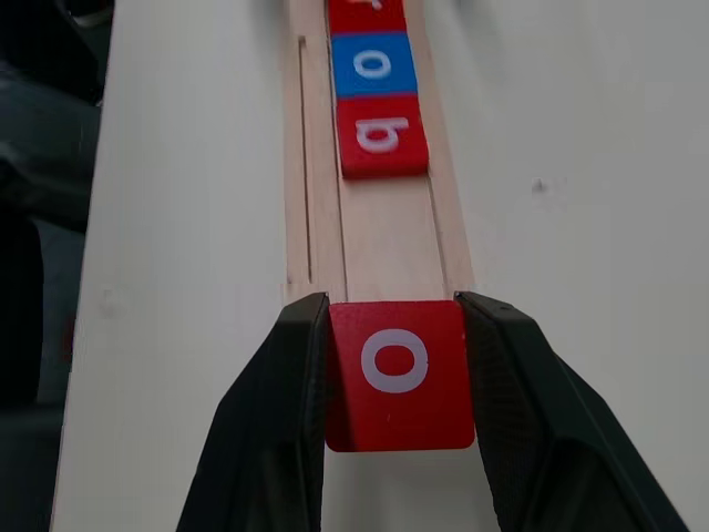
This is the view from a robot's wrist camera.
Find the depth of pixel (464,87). 17.9 cm or so.
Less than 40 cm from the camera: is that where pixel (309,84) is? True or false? True.
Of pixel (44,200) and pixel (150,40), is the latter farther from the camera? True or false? False.
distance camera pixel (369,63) About 16.7 cm.
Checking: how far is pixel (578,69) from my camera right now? 18.4 cm from the camera.
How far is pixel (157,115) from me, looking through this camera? Close to 17.1 cm.
